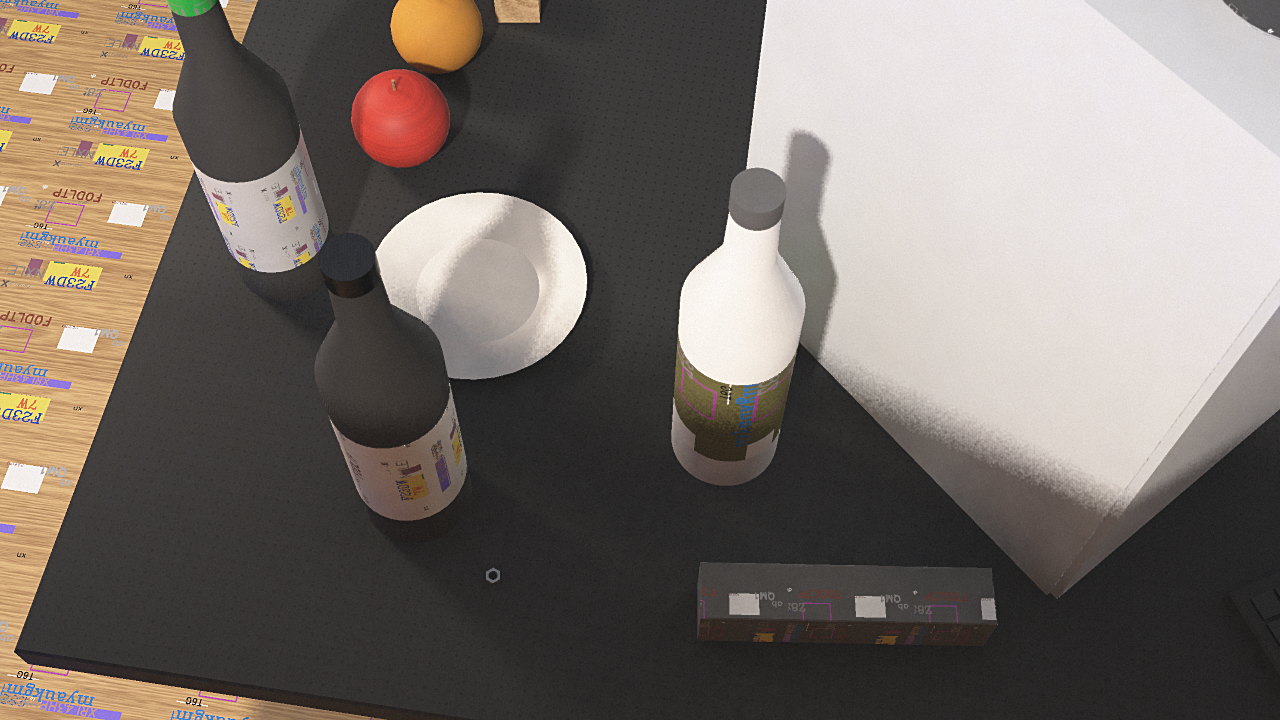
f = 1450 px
Q1. Say whether the bottle seen at (389, 401) is located less than 390 mm from the camera that shot this.
A1. nope

Q2. How far is the box seen at (845, 604) from where the picture was taken? Use a full sentence.
A2. The range from the camera to the box seen at (845, 604) is 936 mm.

Q3. Distance of the bottle seen at (389, 401) relative to the box seen at (845, 604)? Use a full sentence.
A3. The box seen at (845, 604) and the bottle seen at (389, 401) sit about 324 mm from each other.

Q4. Can you estimate how far the spot at (313, 221) is from the plate seen at (486, 280)? Use a full sentence.
A4. Going straight from the plate seen at (486, 280) to the spot at (313, 221) covers 138 mm.

Q5. distance from camera to the spot at (1273, 415)? Use a full sentence.
A5. By my estimate, the spot at (1273, 415) is 1057 mm from the camera.

Q6. Depth-wise, the spot at (497, 20) or the spot at (751, 640): which comes first? Use a full sentence.
A6. Of the two, the spot at (497, 20) and the spot at (751, 640), the one nearest the camera is the spot at (751, 640).

Q7. depth of the plate seen at (486, 280)
Use a full sentence.
A7. In this image, the depth of the plate seen at (486, 280) is roughly 1101 mm.

